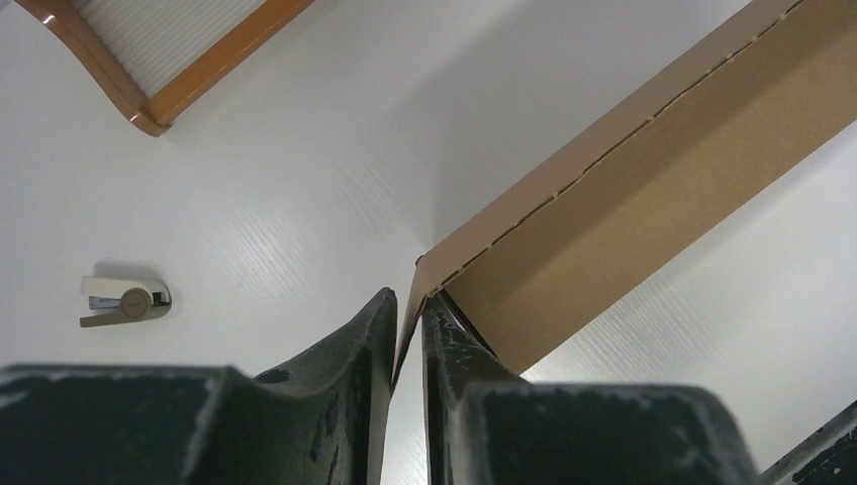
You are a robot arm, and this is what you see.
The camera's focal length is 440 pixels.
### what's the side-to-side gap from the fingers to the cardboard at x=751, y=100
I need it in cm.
right: 12.8 cm

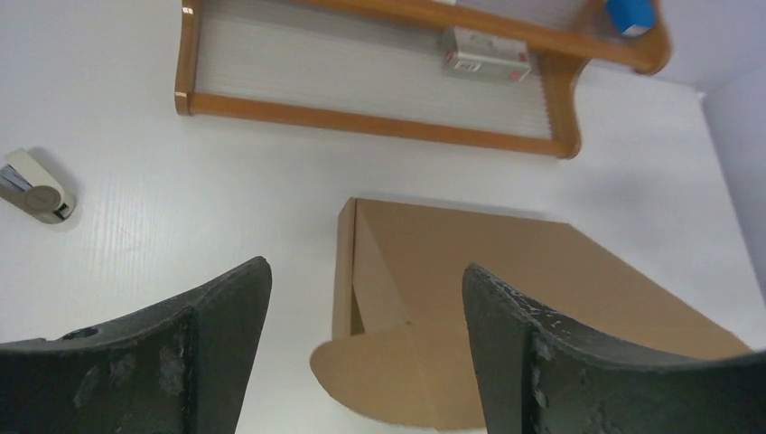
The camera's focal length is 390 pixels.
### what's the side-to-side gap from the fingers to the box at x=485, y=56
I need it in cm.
right: 13.3 cm

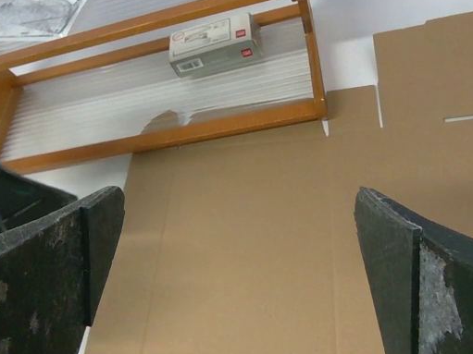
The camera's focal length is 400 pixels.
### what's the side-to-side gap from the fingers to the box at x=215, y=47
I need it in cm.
left: 4.3 cm

